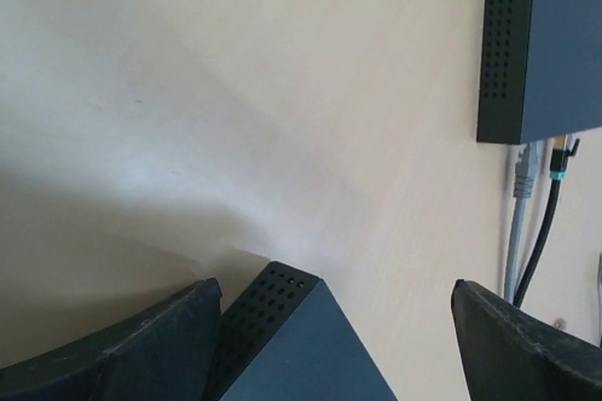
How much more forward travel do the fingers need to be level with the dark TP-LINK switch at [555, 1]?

6.5 in or so.

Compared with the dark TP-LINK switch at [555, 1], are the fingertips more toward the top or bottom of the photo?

The fingertips are nearer the bottom of the photo than the dark TP-LINK switch at [555, 1].

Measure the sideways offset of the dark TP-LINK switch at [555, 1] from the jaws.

4.4 in right, approximately.

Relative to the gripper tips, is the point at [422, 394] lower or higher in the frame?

In the frame, the point at [422, 394] appears lower than the gripper tips.

